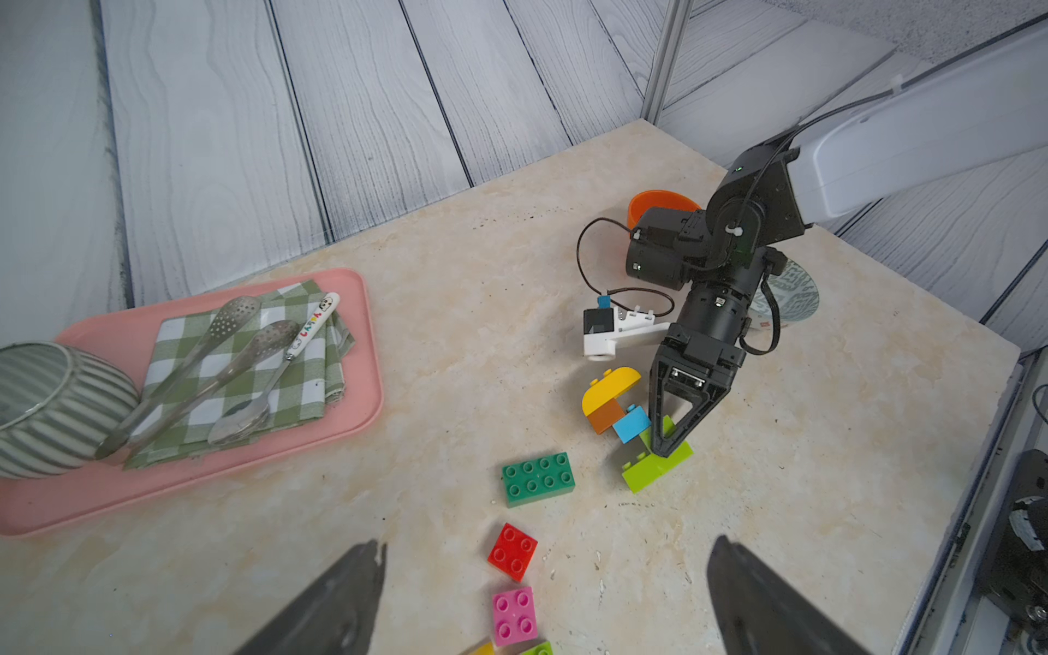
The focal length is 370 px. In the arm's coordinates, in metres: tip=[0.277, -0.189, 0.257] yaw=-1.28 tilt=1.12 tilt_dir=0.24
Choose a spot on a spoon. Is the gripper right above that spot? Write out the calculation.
Spoon: at (245, 417)
Where the gripper would land: (512, 612)
Gap right in the picture ≈ -0.245 m
Gap up in the picture ≈ 0.136 m
Picture right, in the arm's axes = (cos(yaw), sin(yaw)) = (cos(-1.28), sin(-1.28)) = (0.287, -0.958)
Picture up, in the arm's axes = (-sin(yaw), cos(yaw)) = (0.958, 0.287)
Move = gap right × picture right + gap up × picture up = -0.245 × (0.287, -0.958) + 0.136 × (0.958, 0.287) = (0.060, 0.274) m
New position = tip + move = (0.277, -0.189) + (0.060, 0.274) = (0.337, 0.085) m
Distance to move = √(0.060² + 0.274²) = 0.280 m
Lined up (within 0.02 m)? 0.280 ≥ 0.02, so no
